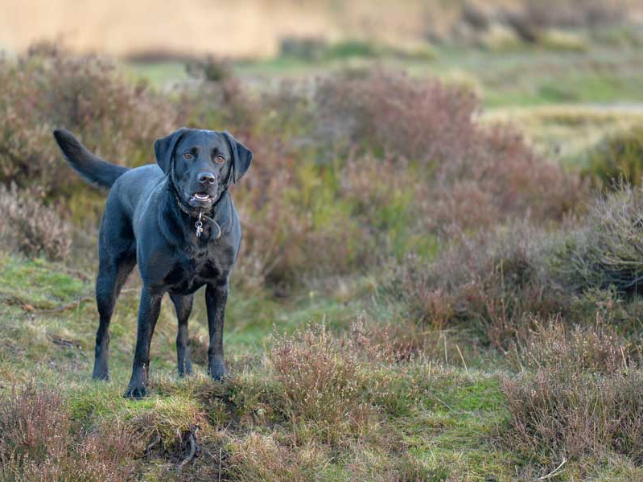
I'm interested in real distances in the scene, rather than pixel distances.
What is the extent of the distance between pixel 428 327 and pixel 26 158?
7.19m

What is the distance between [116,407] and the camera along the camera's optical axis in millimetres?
11480

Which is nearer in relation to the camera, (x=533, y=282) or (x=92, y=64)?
(x=533, y=282)

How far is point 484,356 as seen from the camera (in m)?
14.9

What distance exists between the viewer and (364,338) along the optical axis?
520 inches

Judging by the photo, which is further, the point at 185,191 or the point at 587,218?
the point at 587,218

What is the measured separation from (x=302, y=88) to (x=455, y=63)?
3934 cm

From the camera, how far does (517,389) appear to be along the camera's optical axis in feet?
38.5

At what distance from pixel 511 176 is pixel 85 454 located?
1517cm

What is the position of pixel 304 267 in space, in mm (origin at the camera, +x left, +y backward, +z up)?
(199, -21766, -312)

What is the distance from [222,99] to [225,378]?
1487 centimetres

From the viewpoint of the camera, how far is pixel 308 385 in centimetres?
1155

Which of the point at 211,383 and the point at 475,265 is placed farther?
the point at 475,265

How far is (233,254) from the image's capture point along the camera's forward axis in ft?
39.6

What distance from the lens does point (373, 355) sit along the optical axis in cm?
1338

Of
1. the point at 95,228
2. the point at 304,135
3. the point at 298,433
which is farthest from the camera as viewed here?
the point at 304,135

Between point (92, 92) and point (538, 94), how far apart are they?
107ft

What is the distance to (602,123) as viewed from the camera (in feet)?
123

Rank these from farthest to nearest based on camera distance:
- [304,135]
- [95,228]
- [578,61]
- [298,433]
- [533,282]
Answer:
[578,61] → [304,135] → [95,228] → [533,282] → [298,433]

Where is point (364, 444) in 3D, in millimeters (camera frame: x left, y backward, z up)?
(-265, -11288, -1241)

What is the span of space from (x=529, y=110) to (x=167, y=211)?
29689 mm

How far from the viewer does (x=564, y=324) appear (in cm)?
1467

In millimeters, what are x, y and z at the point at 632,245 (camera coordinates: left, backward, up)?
(-2520, -14978, -33)
